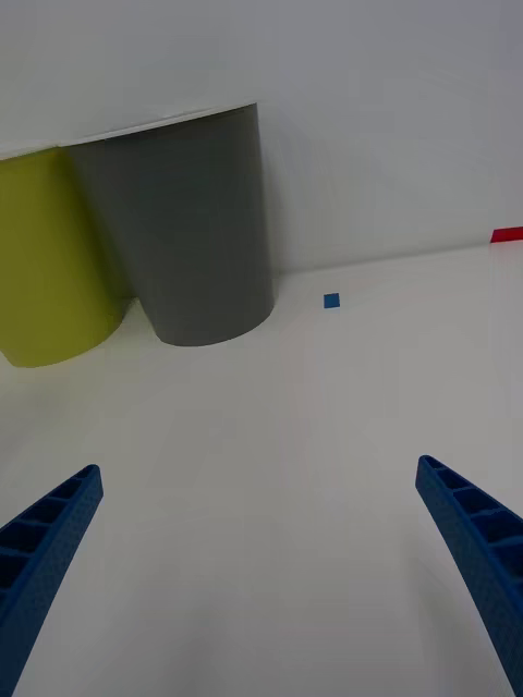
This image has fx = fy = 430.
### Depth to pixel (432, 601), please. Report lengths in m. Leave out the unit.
0.224

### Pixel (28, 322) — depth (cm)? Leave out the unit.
54.4

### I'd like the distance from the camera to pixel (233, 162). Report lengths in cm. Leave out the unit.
41.3

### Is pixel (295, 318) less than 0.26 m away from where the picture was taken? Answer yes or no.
No

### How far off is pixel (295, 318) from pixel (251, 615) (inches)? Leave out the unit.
13.6

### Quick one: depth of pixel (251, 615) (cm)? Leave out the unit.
24.2

